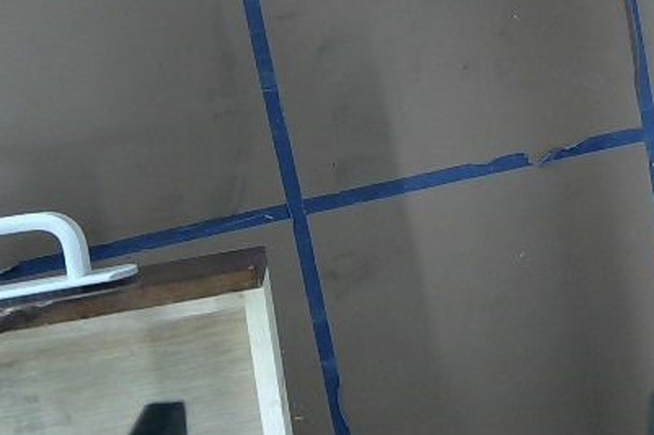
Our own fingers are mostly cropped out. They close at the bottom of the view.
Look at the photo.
1. Give me the in-plane correction for aiming the gripper at the white bar handle at x=56, y=225.
left 14.1 centimeters; up 0.5 centimeters
2. How far does the TCP still need to travel forward to reach the level of the white bar handle at x=56, y=225?
approx. 16.5 centimeters
